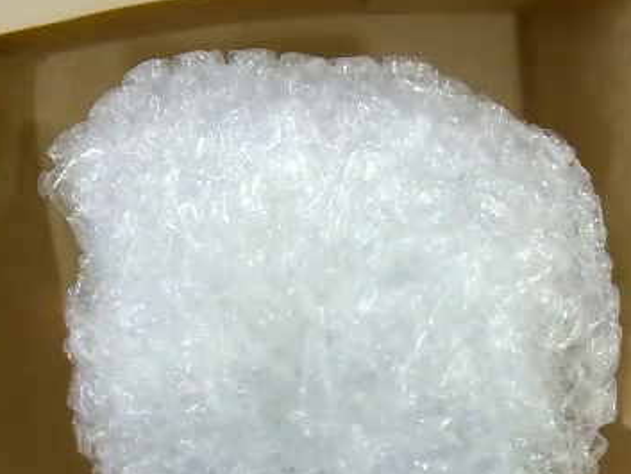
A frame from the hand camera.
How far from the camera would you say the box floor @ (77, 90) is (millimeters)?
223 mm
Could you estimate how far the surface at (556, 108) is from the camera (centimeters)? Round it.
20 cm
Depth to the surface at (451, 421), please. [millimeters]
101 mm
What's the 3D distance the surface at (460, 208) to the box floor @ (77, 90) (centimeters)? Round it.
17 cm
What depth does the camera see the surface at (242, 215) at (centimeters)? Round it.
10 cm
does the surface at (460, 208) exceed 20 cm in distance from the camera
No
